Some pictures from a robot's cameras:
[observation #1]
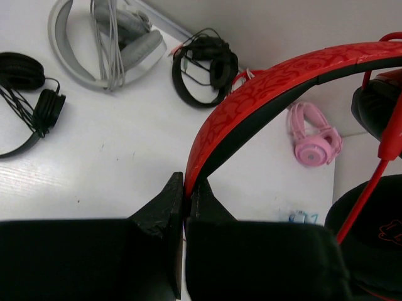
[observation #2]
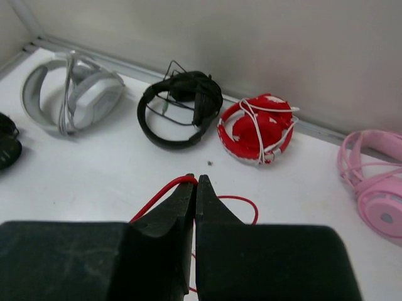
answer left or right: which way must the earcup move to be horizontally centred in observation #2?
Left.
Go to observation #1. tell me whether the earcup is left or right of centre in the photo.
Left.
